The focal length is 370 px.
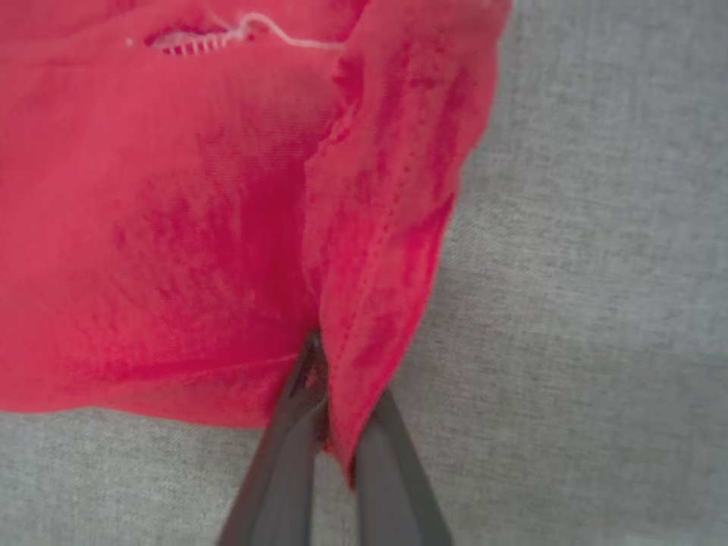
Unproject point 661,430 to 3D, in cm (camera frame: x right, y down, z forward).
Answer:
(7.4, 3.9, 9.8)

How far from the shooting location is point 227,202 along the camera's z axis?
89 millimetres

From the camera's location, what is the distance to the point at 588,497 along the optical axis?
0.097m

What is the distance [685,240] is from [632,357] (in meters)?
0.032

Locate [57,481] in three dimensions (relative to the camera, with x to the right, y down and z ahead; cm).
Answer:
(-8.8, 6.0, 9.7)

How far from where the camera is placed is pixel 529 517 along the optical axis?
0.319 feet

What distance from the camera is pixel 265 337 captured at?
0.093m

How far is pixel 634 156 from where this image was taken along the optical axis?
0.098m

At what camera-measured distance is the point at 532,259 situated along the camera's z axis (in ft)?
0.315

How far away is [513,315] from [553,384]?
2.0 cm

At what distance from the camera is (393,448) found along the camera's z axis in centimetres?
6.6

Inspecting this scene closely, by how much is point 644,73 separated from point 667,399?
0.269 feet

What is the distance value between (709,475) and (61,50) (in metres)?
0.201

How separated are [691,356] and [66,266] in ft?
0.528

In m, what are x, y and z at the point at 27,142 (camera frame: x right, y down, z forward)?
(-0.091, -0.036, 0.090)

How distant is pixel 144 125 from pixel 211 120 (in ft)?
0.058

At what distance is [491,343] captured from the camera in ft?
0.314

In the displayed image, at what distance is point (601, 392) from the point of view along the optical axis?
0.097m
